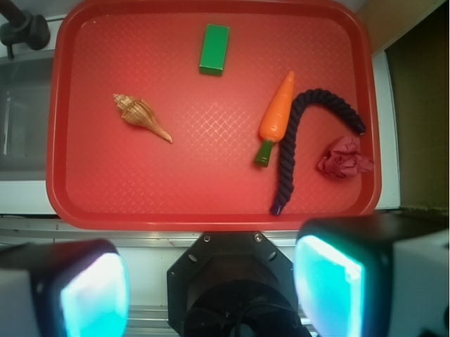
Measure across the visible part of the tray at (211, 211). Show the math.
Real size ≈ 40.9 cm
Opposite edges: (50, 115), (375, 115)
Size in the image = 375 - 50 = 325 px
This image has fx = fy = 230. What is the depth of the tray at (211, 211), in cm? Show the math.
Distance from the camera = focal length × real size / size in the image = 230 × 40.9 / 325 = 28.9 cm
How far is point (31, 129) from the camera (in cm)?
29.1
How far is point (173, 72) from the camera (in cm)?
29.4
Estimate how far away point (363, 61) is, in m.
0.289
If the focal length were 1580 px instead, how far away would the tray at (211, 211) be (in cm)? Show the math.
Distance from the camera = focal length × real size / size in the image = 1580 × 40.9 / 325 = 198.8 cm
